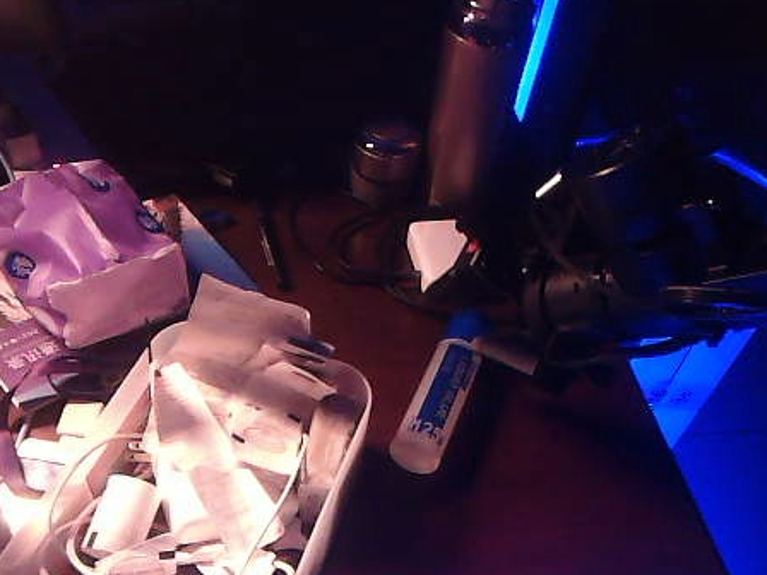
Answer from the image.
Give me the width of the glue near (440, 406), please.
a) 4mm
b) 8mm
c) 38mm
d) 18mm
c) 38mm
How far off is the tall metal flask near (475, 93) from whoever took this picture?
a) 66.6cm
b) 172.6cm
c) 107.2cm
a) 66.6cm
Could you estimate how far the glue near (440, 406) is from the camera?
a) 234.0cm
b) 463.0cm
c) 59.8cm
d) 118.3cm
c) 59.8cm
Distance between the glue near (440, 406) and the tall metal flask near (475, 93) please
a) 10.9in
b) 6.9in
a) 10.9in
